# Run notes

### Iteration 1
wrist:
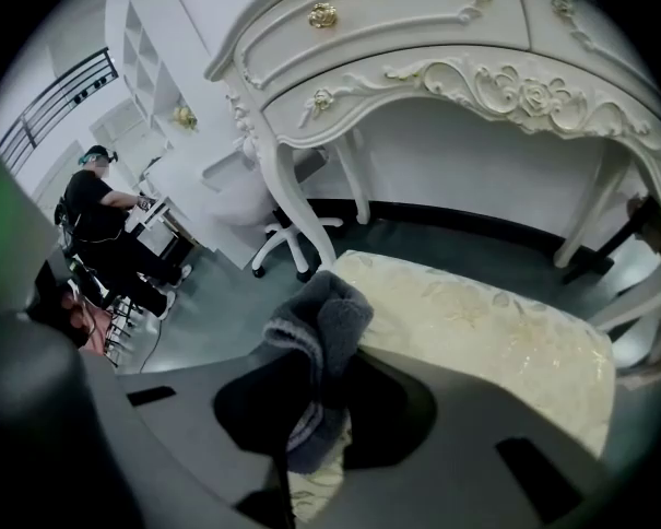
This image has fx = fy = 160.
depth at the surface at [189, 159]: 582 mm

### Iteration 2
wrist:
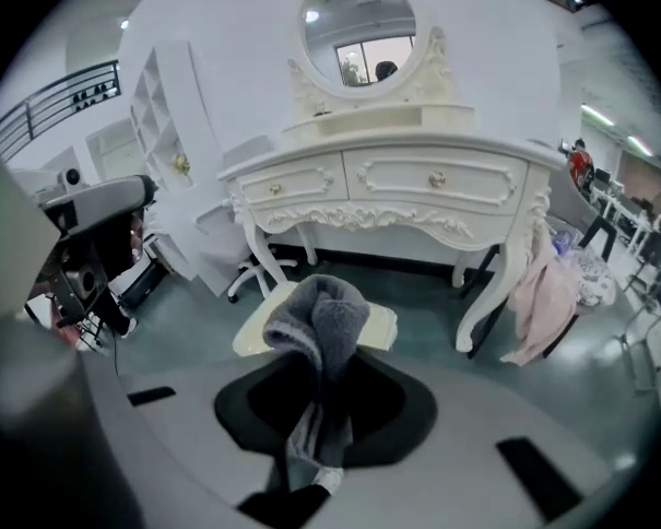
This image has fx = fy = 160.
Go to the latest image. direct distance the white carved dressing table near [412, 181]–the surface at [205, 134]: 1383 mm
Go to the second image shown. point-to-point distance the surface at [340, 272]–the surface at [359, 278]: 144 mm
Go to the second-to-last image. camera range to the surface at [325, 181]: 843 mm
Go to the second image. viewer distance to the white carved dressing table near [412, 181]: 304 mm
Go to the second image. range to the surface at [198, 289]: 1261 mm
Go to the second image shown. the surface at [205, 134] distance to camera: 815 mm
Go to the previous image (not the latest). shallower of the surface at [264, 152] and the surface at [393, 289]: the surface at [393, 289]
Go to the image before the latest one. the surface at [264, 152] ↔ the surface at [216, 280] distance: 1052 mm
